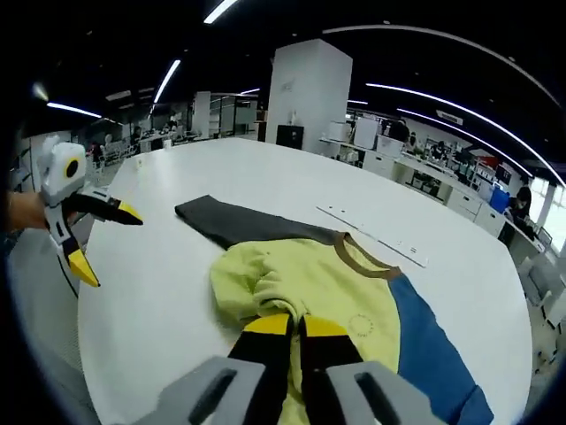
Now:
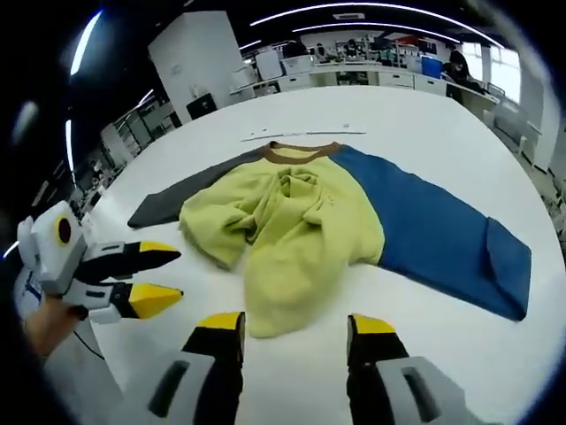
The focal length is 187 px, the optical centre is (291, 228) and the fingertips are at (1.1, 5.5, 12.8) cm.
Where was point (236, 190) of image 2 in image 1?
[292, 267]
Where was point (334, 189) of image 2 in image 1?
[378, 318]
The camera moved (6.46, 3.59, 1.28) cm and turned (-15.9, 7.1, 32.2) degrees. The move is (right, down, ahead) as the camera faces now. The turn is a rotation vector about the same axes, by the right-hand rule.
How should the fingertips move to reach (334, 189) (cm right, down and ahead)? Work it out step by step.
Same point in image 1: (378, 318)
Lens distortion: too large to triangulate
Estimated depth ~ 21.6 cm
Right of the camera ~ 5.1 cm
Down from the camera ~ -4.7 cm
From the fingertips = (right, down, depth) - fingertips = (5.1, -4.7, 21.6) - (1.1, 5.5, 12.8) = (4.0, -10.2, 8.8) cm
Between the fingers? no
